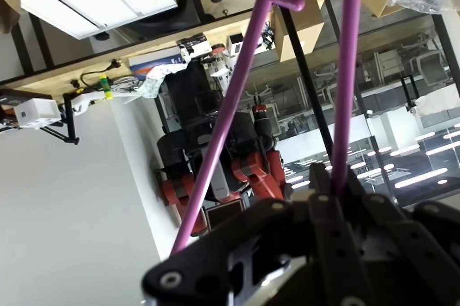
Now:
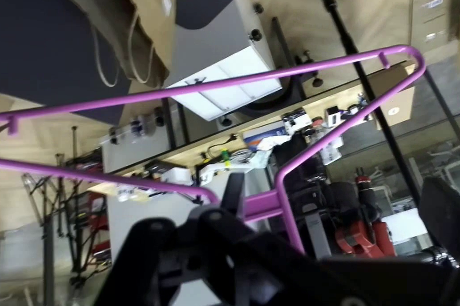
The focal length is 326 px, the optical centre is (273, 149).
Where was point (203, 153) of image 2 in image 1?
[74, 81]
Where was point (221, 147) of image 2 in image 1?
[99, 74]
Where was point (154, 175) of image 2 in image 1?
[3, 107]
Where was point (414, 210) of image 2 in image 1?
[302, 134]
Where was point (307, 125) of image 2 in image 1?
[206, 53]
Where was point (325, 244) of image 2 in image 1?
[221, 176]
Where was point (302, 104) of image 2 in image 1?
[203, 29]
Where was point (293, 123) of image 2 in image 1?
[191, 50]
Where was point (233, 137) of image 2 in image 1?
[116, 64]
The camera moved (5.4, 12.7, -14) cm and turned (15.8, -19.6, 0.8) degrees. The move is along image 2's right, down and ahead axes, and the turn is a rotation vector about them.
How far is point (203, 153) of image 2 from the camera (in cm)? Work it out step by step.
Match in image 1: (74, 81)
Lens distortion: small
With the camera's turn undone = (74, 81) rotated by (-15.8, 19.6, -0.8) degrees = (207, 177)
Parallax in y = 177 − 153 = 24 px
Pixels from centre = 177 − 149 = 28 px
Depth = (focal length × move down − pixels from centre × move ahead) ÷ parallax = (326 × 12.7 − 28 × (-14)) ÷ 24 = (4140.2 − (-392)) ÷ 24 = 4532.2 ÷ 24 = 188.8 cm
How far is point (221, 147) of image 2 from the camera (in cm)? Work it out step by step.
Match in image 1: (99, 74)
Lens distortion: small
With the camera's turn undone = (99, 74) rotated by (-15.8, 19.6, -0.8) degrees = (227, 170)
Parallax in y = 170 − 147 = 23 px
Pixels from centre = 170 − 149 = 21 px
Depth = (focal length × move down − pixels from centre × move ahead) ÷ parallax = (326 × 12.7 − 21 × (-14)) ÷ 23 = (4140.2 − (-294)) ÷ 23 = 4434.2 ÷ 23 = 192.8 cm
